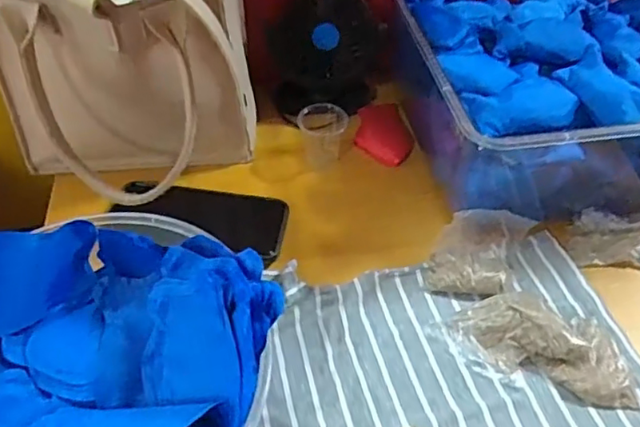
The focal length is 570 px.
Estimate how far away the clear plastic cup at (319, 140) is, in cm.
59.3
